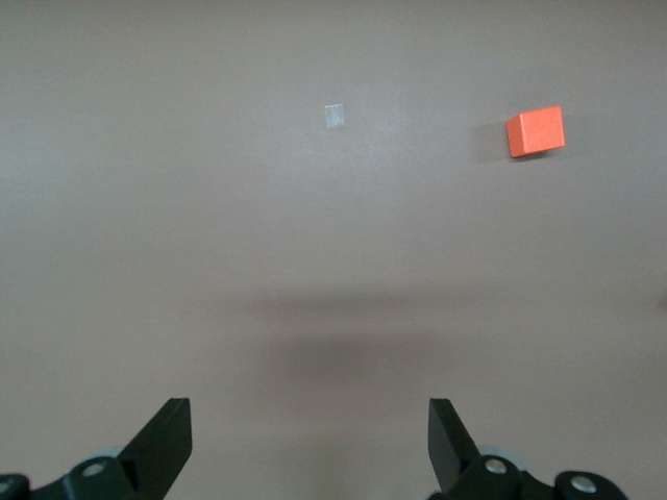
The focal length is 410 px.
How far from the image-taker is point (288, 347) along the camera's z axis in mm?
589

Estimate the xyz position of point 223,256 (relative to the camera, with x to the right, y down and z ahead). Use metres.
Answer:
(-0.162, 0.003, 0.577)

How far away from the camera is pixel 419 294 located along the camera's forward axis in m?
0.567

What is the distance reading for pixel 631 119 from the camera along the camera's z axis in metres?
0.521

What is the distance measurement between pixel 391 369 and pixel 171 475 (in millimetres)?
481

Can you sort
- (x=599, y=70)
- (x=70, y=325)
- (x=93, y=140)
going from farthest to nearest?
(x=70, y=325) → (x=93, y=140) → (x=599, y=70)

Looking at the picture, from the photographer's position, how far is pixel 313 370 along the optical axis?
59.1 centimetres

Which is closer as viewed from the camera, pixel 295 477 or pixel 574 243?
pixel 574 243

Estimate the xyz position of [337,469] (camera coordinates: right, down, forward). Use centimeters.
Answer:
(0.1, 32.6, 61.0)

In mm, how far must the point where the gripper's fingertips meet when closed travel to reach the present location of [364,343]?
425

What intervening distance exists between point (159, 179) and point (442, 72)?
16.22 inches

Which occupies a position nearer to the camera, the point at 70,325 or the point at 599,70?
the point at 599,70

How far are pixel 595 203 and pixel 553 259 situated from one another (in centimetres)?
9.1

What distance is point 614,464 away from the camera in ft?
1.915

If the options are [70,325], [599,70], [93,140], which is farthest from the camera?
[70,325]

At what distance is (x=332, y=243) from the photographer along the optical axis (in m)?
0.565

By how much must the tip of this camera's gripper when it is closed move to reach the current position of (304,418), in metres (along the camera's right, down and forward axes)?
(-0.037, 0.182, 0.438)

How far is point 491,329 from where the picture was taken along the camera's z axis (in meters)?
0.568

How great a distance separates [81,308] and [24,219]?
0.154 metres

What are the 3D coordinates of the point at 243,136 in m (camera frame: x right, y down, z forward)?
(-0.128, -0.161, 0.553)

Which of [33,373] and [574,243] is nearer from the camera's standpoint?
[574,243]

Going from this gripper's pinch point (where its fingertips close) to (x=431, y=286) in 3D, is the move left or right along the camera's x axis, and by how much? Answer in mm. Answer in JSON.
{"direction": "right", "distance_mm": 143}

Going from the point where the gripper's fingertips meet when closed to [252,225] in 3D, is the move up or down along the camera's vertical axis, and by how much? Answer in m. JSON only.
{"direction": "up", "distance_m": 0.103}

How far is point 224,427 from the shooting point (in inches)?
24.08

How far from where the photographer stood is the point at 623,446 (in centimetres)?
57.9

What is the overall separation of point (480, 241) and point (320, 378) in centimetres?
30.1

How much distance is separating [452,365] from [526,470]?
19.8cm
